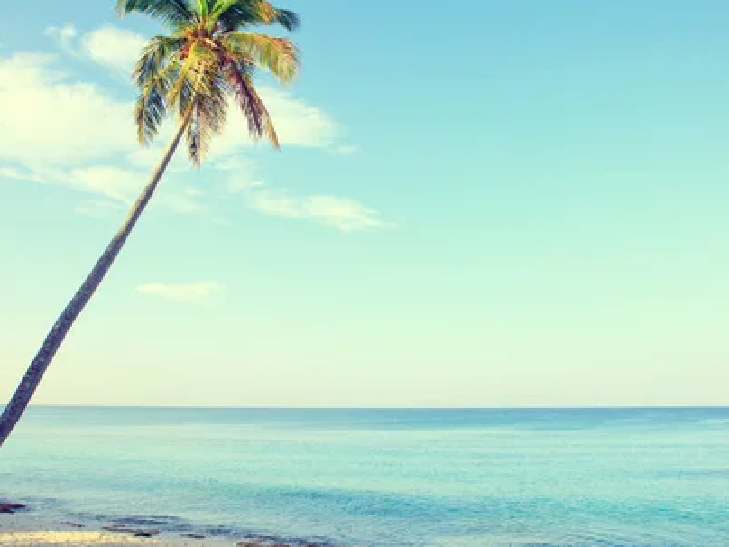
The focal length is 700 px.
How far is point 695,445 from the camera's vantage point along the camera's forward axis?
7142cm

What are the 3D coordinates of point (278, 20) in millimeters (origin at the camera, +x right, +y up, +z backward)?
(-1890, 5565, -15339)

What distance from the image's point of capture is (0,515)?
2514 centimetres

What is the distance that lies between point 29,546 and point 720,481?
36.6 m

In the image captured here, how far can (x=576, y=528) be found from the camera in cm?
2591

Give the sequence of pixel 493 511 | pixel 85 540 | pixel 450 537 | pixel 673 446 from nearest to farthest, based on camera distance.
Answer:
pixel 85 540
pixel 450 537
pixel 493 511
pixel 673 446

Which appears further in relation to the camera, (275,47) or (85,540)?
(85,540)

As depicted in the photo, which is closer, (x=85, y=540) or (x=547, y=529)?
(x=85, y=540)

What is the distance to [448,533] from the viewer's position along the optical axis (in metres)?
25.0

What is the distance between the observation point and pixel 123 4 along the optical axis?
576 inches

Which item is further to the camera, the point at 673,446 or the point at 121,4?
the point at 673,446

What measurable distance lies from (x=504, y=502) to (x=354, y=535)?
1001cm

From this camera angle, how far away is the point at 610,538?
2427 cm

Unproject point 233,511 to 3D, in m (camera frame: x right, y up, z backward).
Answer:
(-5.52, -10.03, -29.14)

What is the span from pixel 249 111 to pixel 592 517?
73.2ft

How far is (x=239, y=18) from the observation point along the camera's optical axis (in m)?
14.7

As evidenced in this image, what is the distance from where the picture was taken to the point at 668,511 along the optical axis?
29.6 m

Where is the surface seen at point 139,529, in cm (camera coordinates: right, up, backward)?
(-777, -885, -2385)

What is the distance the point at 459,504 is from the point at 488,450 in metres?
36.9

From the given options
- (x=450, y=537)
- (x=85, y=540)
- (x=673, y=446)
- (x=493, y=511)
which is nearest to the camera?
(x=85, y=540)

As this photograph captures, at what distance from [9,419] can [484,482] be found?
108 ft

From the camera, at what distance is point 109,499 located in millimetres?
32501

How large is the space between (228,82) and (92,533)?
15.1 meters
